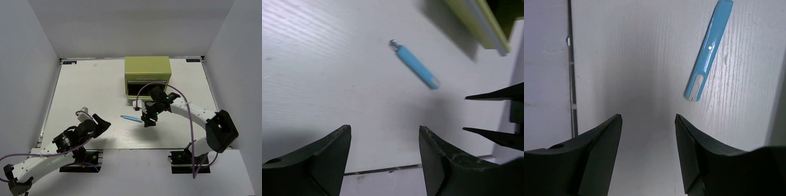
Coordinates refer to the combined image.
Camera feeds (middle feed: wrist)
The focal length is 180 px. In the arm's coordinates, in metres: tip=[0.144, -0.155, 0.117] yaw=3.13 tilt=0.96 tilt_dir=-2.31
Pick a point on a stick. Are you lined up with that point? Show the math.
Stick: pixel (414, 69)
Where the gripper would land if it went straight down: (329, 108)
Error right in the image ≈ 0.155 m
Error up in the image ≈ 0.048 m
Image right, in the arm's axes = (cos(yaw), sin(yaw)) = (cos(3.13), sin(3.13)) = (-1.000, 0.012)
Image up, in the arm's axes = (-sin(yaw), cos(yaw)) = (-0.012, -1.000)
Move = error right × image right + error up × image up = 0.155 × (-1.000, 0.012) + 0.048 × (-0.012, -1.000) = (-0.156, -0.046) m
New position = tip + move = (0.144, -0.155) + (-0.156, -0.046) = (-0.012, -0.201) m
Length of the move = √((-0.156)² + (-0.046)²) = 0.163 m
Lined up (within 0.02 m)? 0.163 ≥ 0.02, so no
